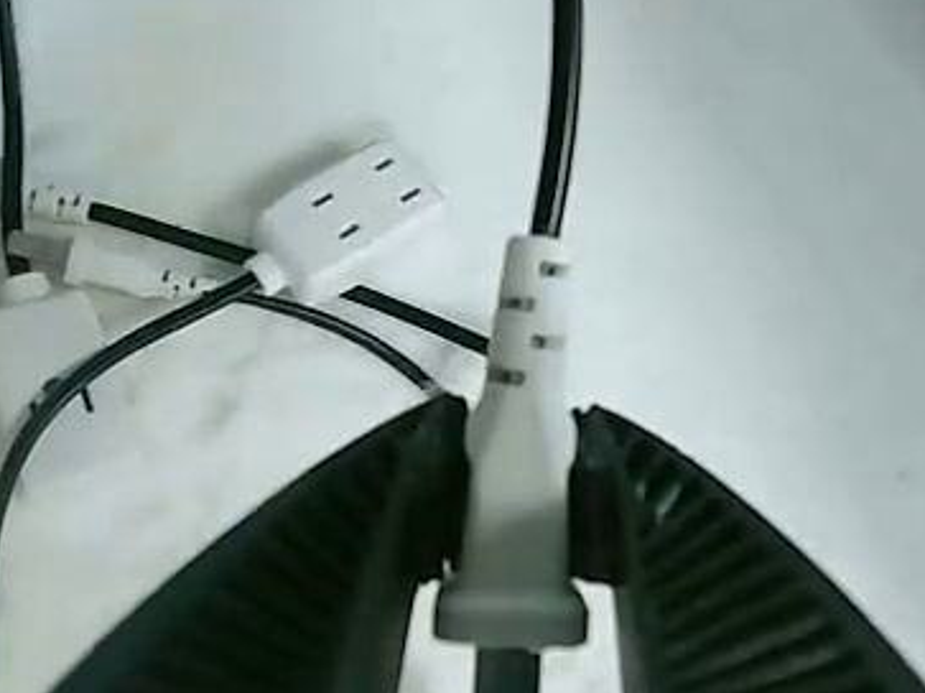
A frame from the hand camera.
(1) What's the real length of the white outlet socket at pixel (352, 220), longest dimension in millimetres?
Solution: 57 mm
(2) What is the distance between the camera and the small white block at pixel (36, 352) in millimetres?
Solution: 300 mm
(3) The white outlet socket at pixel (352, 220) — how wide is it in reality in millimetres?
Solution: 30 mm
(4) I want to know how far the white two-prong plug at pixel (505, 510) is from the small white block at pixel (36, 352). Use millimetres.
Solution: 221 mm
